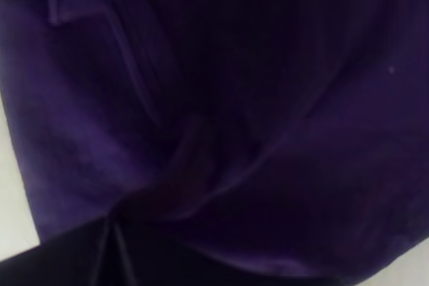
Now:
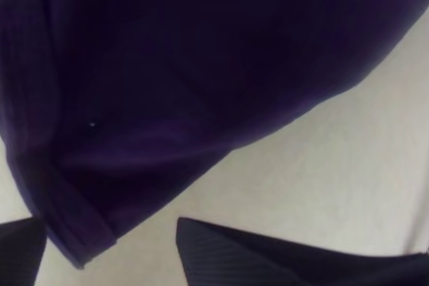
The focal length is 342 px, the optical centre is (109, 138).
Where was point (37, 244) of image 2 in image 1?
on the gripper
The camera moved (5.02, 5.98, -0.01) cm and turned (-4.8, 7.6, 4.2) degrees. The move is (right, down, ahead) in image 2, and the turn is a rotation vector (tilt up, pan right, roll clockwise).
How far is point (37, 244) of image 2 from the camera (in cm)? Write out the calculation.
Match in image 1: it moves with the camera, so can't triangulate
Estimated depth ≈ 10.6 cm
